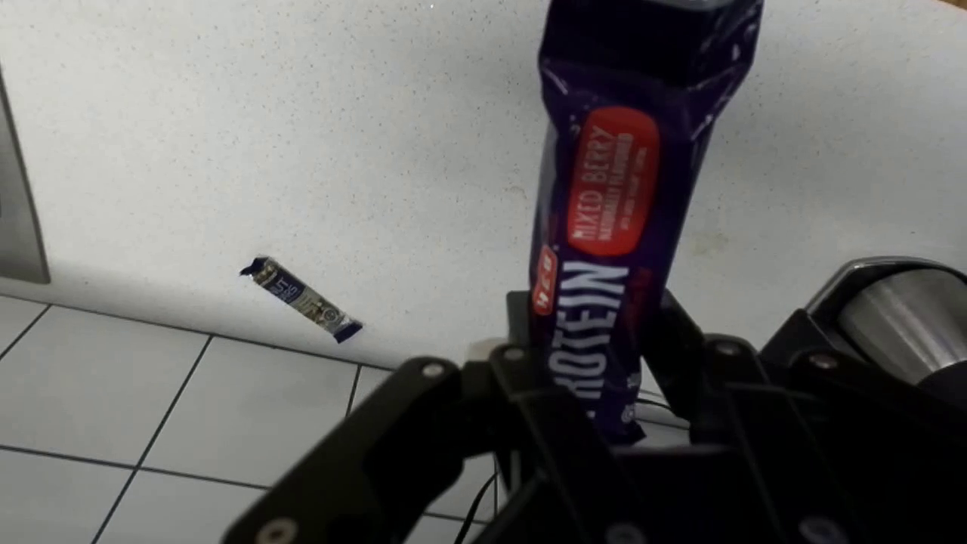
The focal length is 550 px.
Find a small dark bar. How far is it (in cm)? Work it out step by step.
Pixel: (302, 299)
Edge pixels: (252, 263), (353, 334)
Span in the image = sqrt((353 - 252)**2 + (334 - 263)**2) = 123 px
True span ~ 16.1 cm
Depth = focal length * true span / span in the image = 550 * 16.1 / 123 = 72.0 cm
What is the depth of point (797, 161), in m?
0.591
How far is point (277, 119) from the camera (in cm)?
56.4
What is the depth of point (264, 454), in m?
0.644
